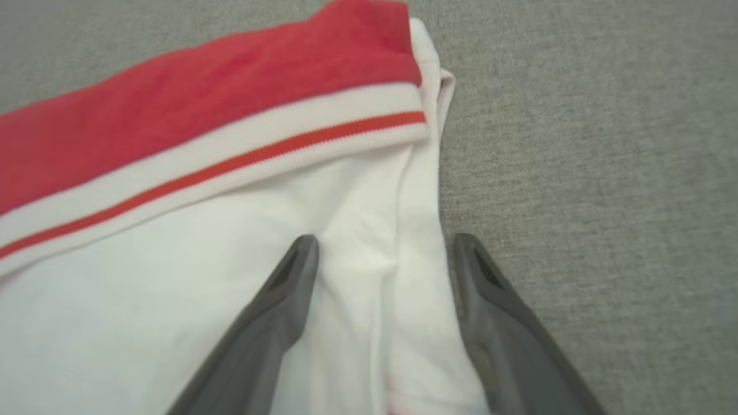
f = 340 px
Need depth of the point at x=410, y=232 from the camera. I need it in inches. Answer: 3.8
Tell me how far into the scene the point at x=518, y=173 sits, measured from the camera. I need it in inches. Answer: 3.9
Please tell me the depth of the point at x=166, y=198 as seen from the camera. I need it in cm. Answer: 11.7
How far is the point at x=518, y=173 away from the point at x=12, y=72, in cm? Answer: 25.1
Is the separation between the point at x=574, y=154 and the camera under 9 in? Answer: yes
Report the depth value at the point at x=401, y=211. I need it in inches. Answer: 3.9
